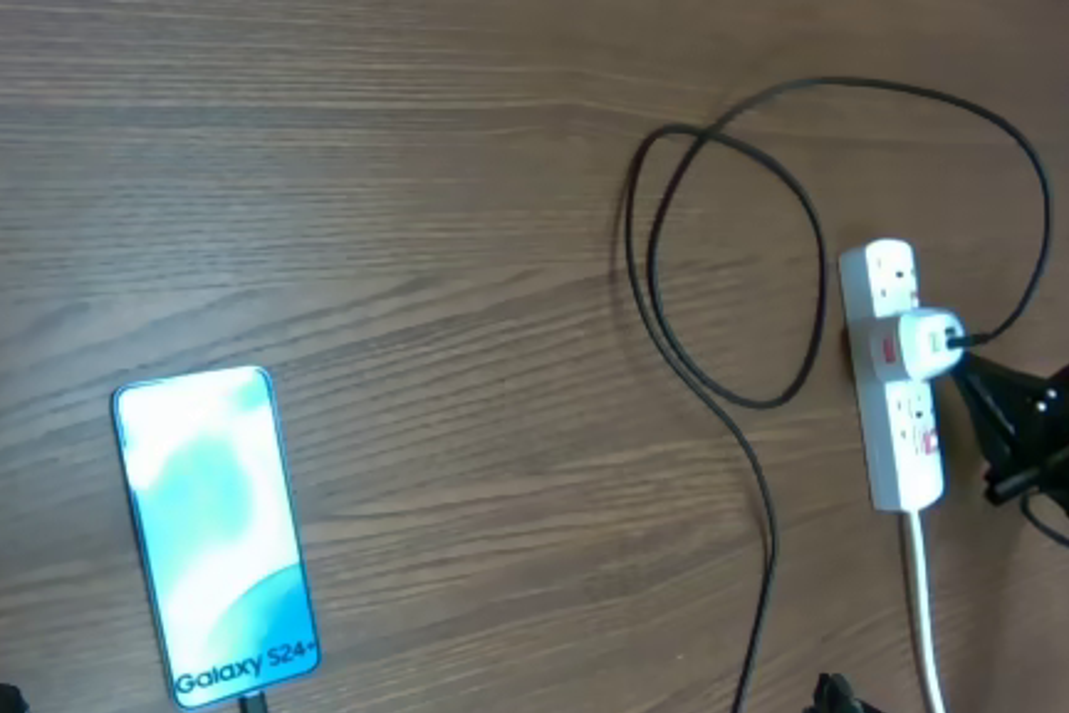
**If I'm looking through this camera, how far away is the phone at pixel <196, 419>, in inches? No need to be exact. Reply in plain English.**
The estimated depth of the phone at pixel <196, 419> from the camera is 15in.

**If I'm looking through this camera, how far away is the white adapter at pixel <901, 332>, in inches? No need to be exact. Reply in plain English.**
The estimated depth of the white adapter at pixel <901, 332> from the camera is 23in.

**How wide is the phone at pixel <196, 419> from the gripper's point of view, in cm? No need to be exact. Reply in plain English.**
The phone at pixel <196, 419> has a width of 7cm.

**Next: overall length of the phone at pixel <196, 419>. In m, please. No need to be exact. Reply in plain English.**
The object referred to as the phone at pixel <196, 419> is roughly 0.16m long.

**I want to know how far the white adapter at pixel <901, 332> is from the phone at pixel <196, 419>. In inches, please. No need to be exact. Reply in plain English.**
The white adapter at pixel <901, 332> and the phone at pixel <196, 419> are 19in apart.

